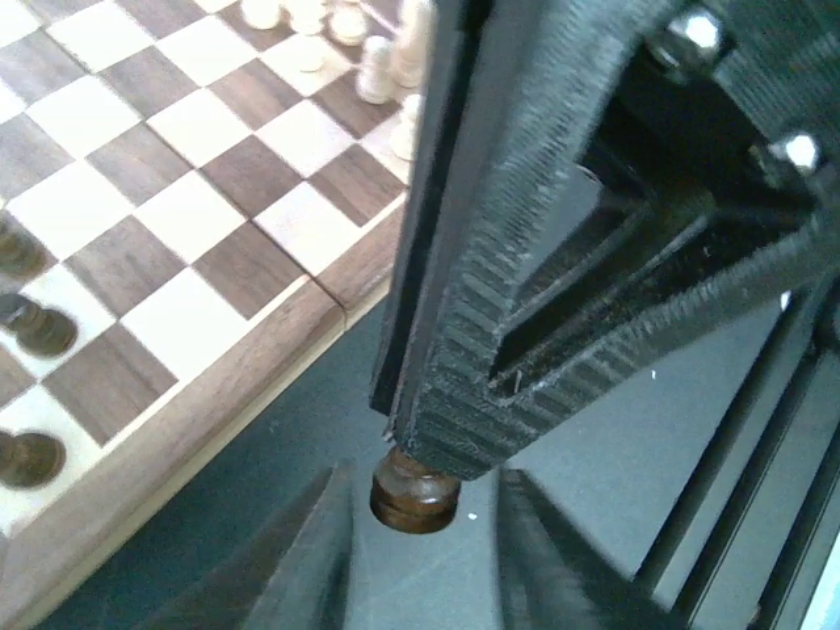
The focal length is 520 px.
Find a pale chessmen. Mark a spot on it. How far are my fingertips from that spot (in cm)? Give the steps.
Where the fingertips would meet: pixel (425, 496), depth ~ 9.6 cm
Pale chessmen: pixel (374, 85), depth ~ 22.1 cm
Ahead = object depth - fingertip depth = 22.1 - 9.6 = 12.5 cm
Right of the fingertips ~ -2.1 cm
Down from the fingertips ~ -13.3 cm
Total distance = sqrt(ahead**2 + right**2 + down**2) = sqrt(12.5**2 + (-2.1)**2 + (-13.3)**2) = 18.4 cm
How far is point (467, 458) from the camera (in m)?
0.079
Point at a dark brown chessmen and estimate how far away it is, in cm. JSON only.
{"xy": [412, 498], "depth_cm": 8.5}
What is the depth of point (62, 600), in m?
0.161
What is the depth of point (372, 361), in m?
0.209
